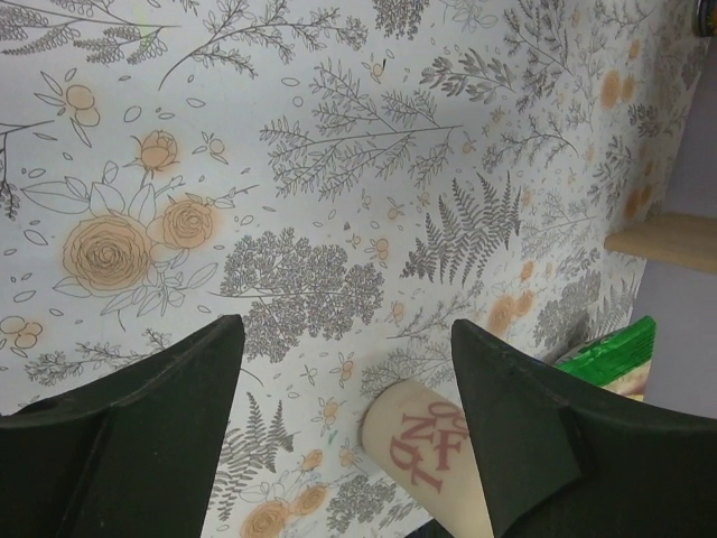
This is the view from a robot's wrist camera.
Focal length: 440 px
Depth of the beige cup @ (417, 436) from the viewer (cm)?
32.3

